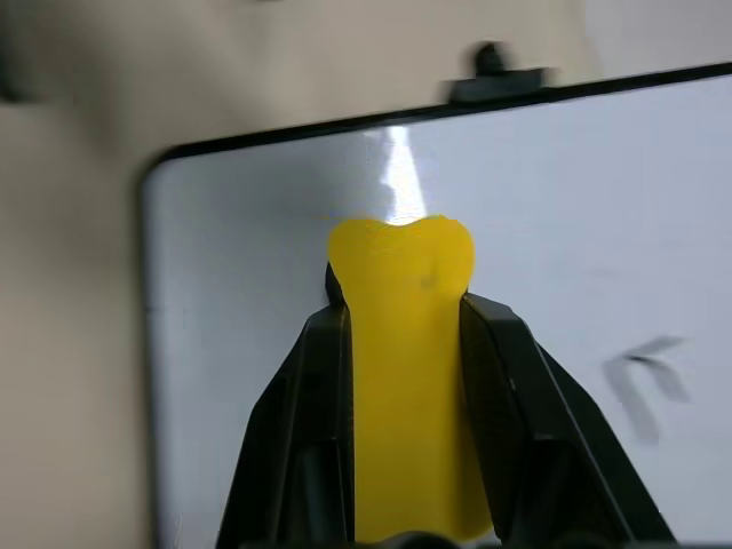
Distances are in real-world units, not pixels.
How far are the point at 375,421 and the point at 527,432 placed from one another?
3.4 centimetres

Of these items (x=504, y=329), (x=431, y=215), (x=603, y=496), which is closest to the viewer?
(x=603, y=496)

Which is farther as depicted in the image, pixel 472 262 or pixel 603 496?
pixel 472 262

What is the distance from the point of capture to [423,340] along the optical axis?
0.092 m

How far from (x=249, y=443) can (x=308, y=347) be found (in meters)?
0.020

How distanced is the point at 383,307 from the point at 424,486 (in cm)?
3.5

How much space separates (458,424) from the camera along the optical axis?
0.290ft

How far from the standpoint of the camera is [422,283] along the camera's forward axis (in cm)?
9.6

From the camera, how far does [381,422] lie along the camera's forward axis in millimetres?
89

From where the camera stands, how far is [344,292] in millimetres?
96

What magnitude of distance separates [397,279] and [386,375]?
0.020m

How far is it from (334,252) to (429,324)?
0.085 ft

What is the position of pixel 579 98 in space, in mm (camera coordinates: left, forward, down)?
(-60, 122, -48)

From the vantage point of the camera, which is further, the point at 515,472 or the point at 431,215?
the point at 431,215

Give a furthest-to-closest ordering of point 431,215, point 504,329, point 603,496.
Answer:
point 431,215 → point 504,329 → point 603,496

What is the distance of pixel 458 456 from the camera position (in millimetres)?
87

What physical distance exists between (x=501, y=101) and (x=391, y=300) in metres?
0.068

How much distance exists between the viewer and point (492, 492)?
0.073 meters

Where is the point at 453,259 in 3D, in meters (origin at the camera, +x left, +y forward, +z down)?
(-0.021, 0.100, -0.003)

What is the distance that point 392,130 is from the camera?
121 millimetres

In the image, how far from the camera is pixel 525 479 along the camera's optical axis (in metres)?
0.064

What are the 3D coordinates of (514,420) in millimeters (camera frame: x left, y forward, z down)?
(-22, 66, 21)

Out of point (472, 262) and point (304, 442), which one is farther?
point (472, 262)
